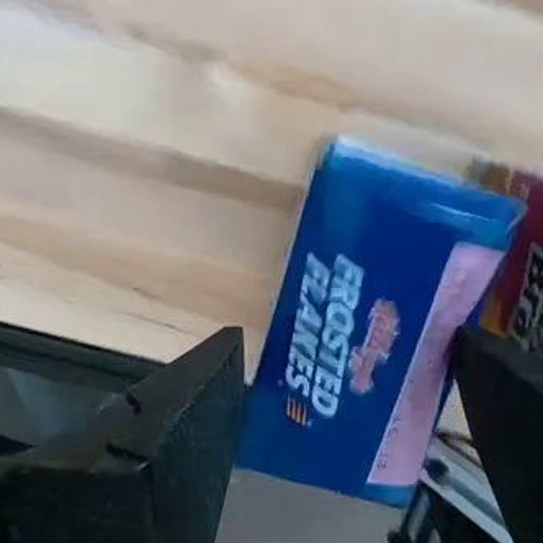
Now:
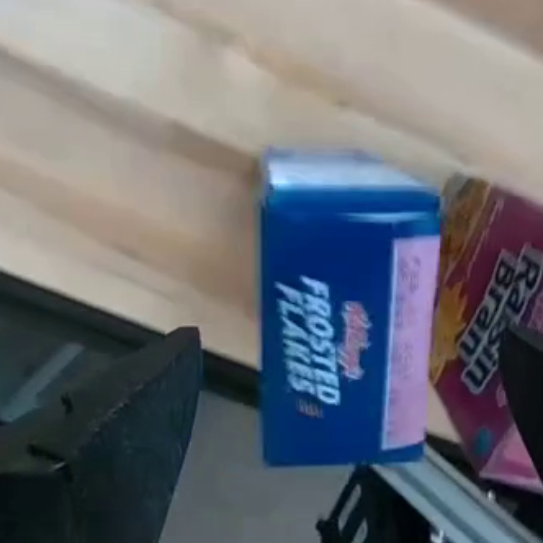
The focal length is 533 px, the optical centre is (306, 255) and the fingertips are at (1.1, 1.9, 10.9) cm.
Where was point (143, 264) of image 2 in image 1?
[157, 302]
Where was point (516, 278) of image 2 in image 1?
out of view
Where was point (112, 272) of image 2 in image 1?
[127, 314]
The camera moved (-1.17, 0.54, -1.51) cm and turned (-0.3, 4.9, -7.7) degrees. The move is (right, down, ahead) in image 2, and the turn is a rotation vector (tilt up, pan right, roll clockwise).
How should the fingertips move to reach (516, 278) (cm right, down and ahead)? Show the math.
Same point in image 1: out of view, so can't triangulate
Depth by eye ~ 15.8 cm
Right of the camera = (x - centre x) * depth / focal length = (516 - 306) * 15.8 / 533 = 6.2 cm
Down from the camera = (y - centre y) * depth / focal length = (278 - 255) * 15.8 / 533 = 0.7 cm
From the fingertips = (right, down, depth) - fingertips = (6.2, 0.7, 15.8) - (1.1, 1.9, 10.9) = (5.1, -1.2, 4.9) cm
Is that point where the fingertips would close? no
